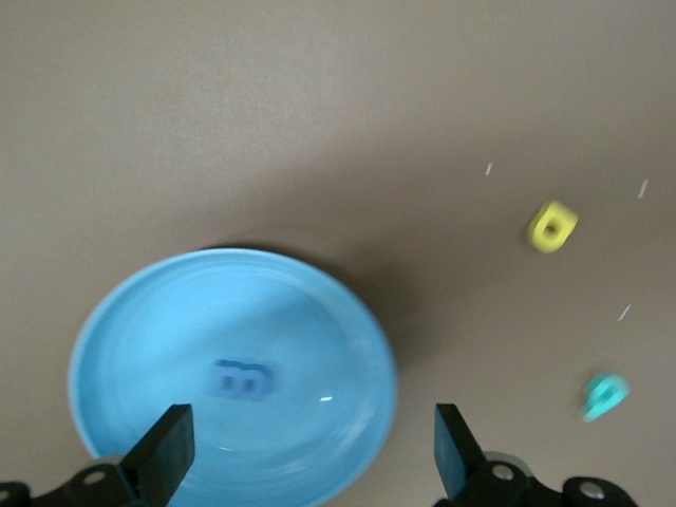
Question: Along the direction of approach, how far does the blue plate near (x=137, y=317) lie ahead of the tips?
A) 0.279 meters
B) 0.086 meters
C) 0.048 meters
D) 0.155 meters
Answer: B)

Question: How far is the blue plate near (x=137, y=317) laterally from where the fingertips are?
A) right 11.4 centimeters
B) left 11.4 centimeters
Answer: B)

